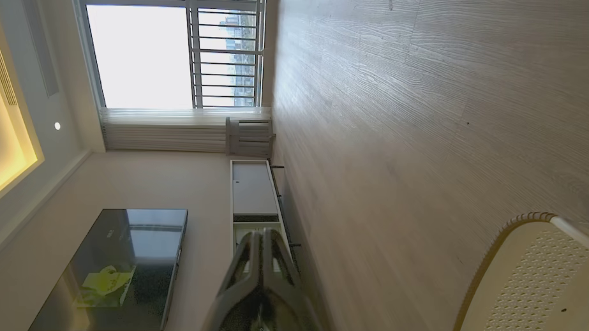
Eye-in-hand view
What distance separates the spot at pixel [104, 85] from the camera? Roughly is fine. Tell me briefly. Relative to the camera, the spot at pixel [104, 85] sits at a depth of 395 centimeters.
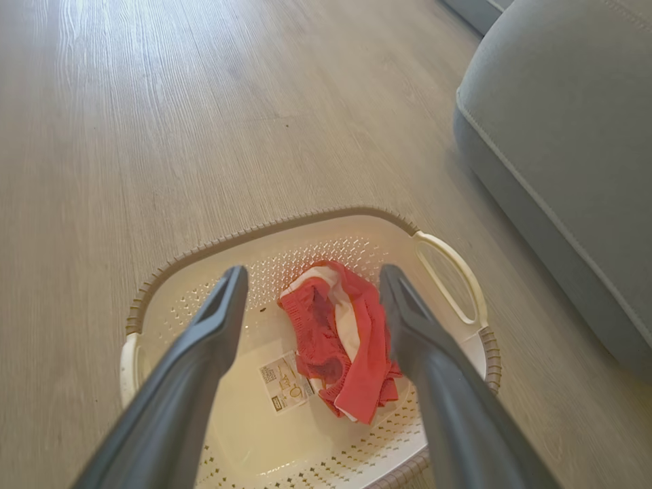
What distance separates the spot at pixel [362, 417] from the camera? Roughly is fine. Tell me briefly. Relative to the camera, the spot at pixel [362, 417] sits at a depth of 33 centimeters.
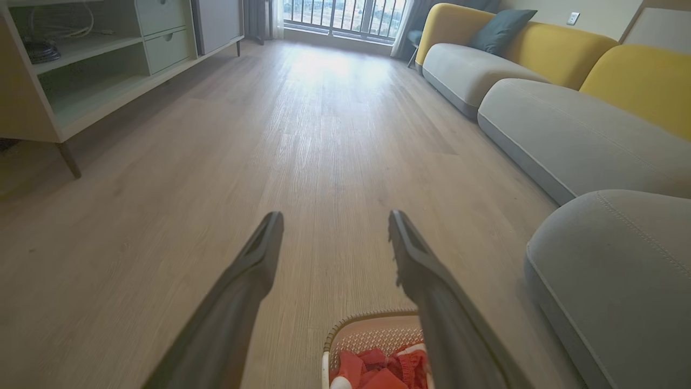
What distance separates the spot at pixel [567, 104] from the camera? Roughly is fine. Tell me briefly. Relative to the camera, the spot at pixel [567, 104] sits at a depth of 119 centimeters.
